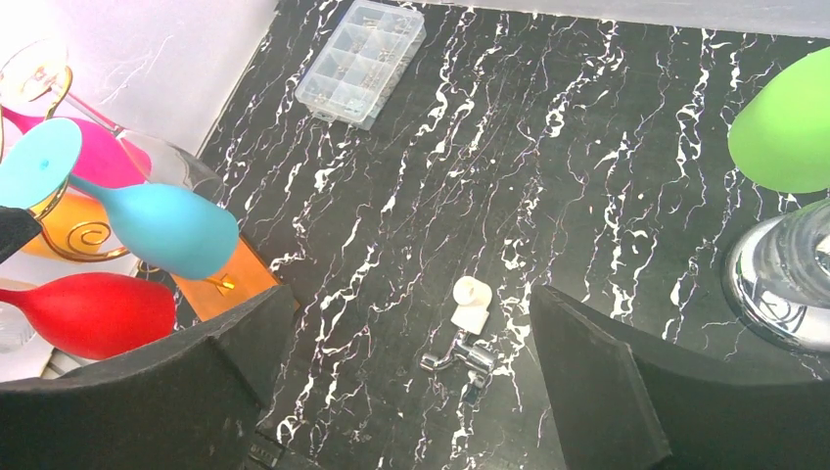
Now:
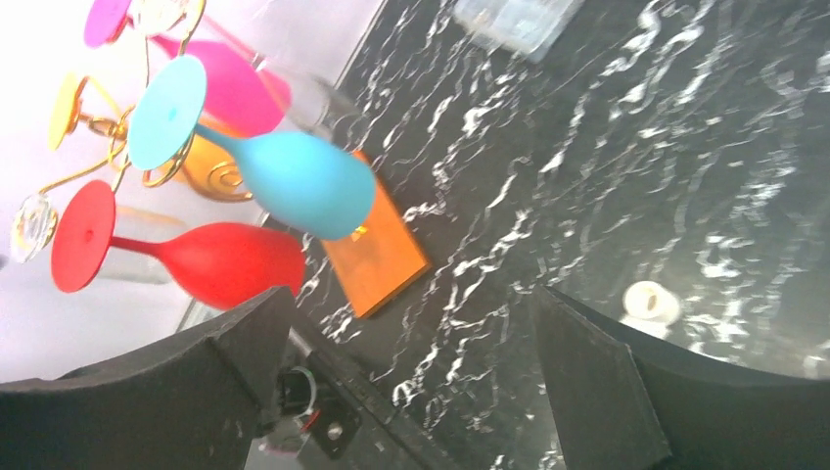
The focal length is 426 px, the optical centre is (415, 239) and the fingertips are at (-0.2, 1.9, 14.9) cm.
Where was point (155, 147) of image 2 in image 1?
[27, 192]
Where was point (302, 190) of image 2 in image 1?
[172, 229]
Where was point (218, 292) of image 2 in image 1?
[88, 341]
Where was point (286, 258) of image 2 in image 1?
[159, 307]
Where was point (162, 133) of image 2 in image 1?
[34, 178]
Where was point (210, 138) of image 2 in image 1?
[82, 188]
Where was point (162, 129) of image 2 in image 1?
[35, 177]
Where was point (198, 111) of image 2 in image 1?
[72, 162]
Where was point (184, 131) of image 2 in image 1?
[61, 175]
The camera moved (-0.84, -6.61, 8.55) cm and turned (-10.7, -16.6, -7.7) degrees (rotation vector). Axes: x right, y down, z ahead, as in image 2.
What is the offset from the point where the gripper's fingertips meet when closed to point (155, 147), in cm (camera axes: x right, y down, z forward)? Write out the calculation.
Match in image 1: (27, 192)
Lens distortion: small
With the camera's turn undone = (27, 192) rotated by (10.7, 16.6, 7.7) degrees = (211, 87)
Parallax in y = 87 - 147 = -60 px
Pixels from centre = 87 - 239 = -152 px
Depth = (focal length * move down - pixels from centre * move ahead) / parallax = (426 * (-6.61) - (-152) * 8.55) / (-60) = (-2815.86 - (-1299.6)) / (-60) = -1516.26 / (-60) = 25.3 cm
Right of the camera ≈ -15.7 cm
Down from the camera ≈ -5.5 cm
From the fingertips = (right, down, depth) - fingertips = (-15.7, -5.5, 25.3) - (-0.2, 1.9, 14.9) = (-15.5, -7.4, 10.4) cm
Between the fingers? no
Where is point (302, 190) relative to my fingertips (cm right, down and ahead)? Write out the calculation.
Match in image 1: (172, 229)
Lens distortion: small
With the camera's turn undone = (172, 229) rotated by (10.7, 16.6, 7.7) degrees = (320, 131)
Parallax in y = 131 - 190 = -59 px
Pixels from centre = 131 - 239 = -108 px
Depth = (focal length * move down - pixels from centre * move ahead) / parallax = (426 * (-6.61) - (-108) * 8.55) / (-59) = (-2815.86 - (-923.4)) / (-59) = -1892.46 / (-59) = 32.1 cm
Right of the camera = (x - centre x) * depth / focal length = (302 - 415) * 32.1 / 426 = -8.5 cm
Down from the camera = (y - centre y) * depth / focal length = (190 - 239) * 32.1 / 426 = -3.7 cm
From the fingertips = (right, down, depth) - fingertips = (-8.5, -3.7, 32.1) - (-0.2, 1.9, 14.9) = (-8.3, -5.6, 17.2) cm
Between the fingers? no
